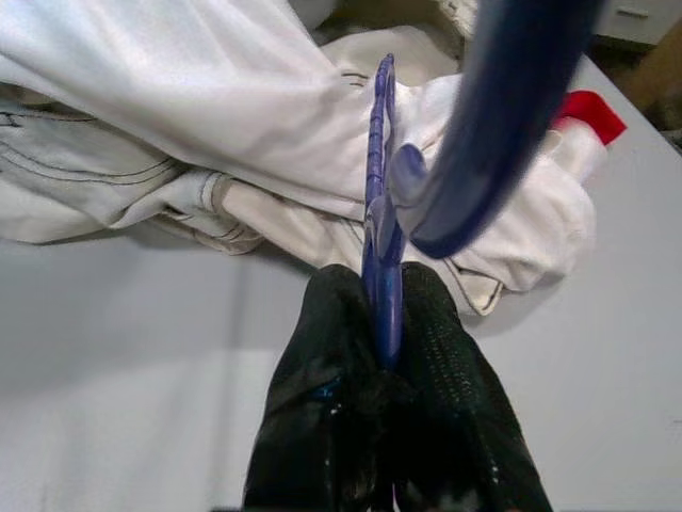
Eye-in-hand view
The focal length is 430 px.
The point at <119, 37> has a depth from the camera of 0.162 m.
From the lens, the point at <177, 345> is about 0.217 m away.
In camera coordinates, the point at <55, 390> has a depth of 0.191 m.
